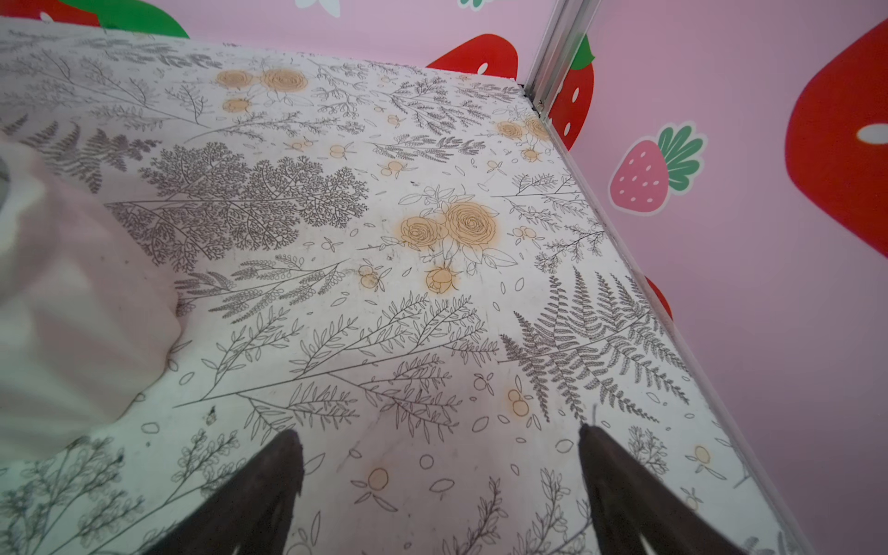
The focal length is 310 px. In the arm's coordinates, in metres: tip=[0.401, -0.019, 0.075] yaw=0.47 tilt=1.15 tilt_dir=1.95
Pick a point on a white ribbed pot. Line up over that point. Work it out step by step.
White ribbed pot: pixel (72, 312)
Where the gripper would land: (414, 479)
Error right in the picture ≈ -0.125 m
Error up in the picture ≈ 0.034 m
Picture right, in the arm's axes = (cos(yaw), sin(yaw)) = (cos(0.47), sin(0.47)) = (0.892, 0.453)
Picture up, in the arm's axes = (-sin(yaw), cos(yaw)) = (-0.453, 0.892)
Move = error right * picture right + error up * picture up = -0.125 * (0.892, 0.453) + 0.034 * (-0.453, 0.892) = (-0.127, -0.026) m
New position = tip + move = (0.401, -0.019) + (-0.127, -0.026) = (0.274, -0.045) m
Length of the move = sqrt((-0.127)^2 + (-0.026)^2) = 0.130 m
Lined up before the move (within 0.02 m)? 0.130 >= 0.02, so no
